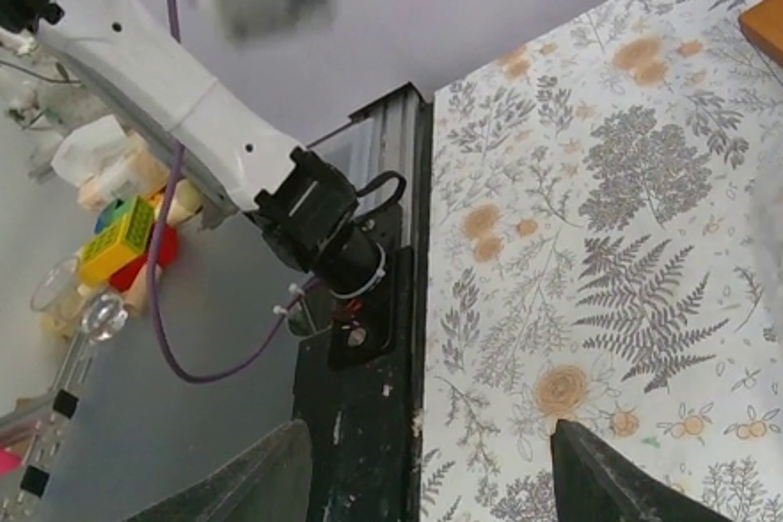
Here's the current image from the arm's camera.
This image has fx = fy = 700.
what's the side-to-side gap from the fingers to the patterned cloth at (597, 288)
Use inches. 4.7 inches right.
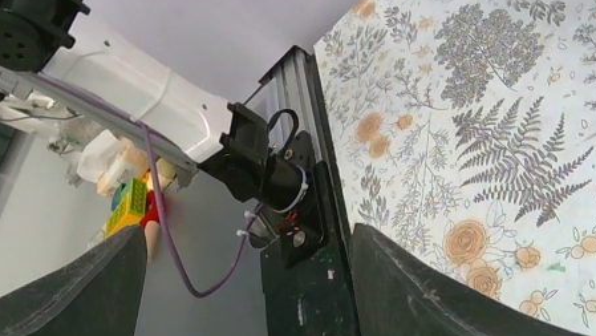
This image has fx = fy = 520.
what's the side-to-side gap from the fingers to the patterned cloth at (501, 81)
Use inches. 9.2 inches right.
